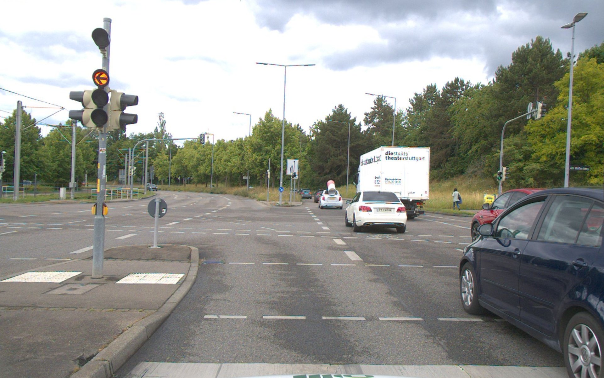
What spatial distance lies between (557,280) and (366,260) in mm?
6748

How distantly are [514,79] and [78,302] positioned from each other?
5396 centimetres

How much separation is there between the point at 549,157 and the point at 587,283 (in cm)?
4845

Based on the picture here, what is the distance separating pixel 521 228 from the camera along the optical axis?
537cm

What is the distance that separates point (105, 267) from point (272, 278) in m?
3.02

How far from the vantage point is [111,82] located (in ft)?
25.3

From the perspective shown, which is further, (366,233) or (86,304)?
(366,233)

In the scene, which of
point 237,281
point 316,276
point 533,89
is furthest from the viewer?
point 533,89

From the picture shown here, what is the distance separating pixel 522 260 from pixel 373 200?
39.8 feet

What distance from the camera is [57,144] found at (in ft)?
251

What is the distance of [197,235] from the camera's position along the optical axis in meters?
15.4

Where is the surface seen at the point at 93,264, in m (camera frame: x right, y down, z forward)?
(-3.99, 1.39, 9.50)

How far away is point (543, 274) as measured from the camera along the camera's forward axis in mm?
4581

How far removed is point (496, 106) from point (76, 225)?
46927 mm

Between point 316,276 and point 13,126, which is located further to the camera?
point 13,126

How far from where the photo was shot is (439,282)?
838 centimetres

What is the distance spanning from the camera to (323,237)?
15675 millimetres

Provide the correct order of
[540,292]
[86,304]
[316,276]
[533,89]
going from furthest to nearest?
[533,89] > [316,276] > [86,304] > [540,292]

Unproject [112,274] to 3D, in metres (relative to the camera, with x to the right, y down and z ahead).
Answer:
(-3.21, 1.39, 8.38)

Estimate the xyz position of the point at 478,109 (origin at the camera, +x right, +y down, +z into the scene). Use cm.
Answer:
(2088, -892, 6193)

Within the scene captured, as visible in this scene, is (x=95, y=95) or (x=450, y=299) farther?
(x=95, y=95)

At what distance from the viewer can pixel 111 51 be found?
788cm

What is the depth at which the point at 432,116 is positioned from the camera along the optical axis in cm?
7745
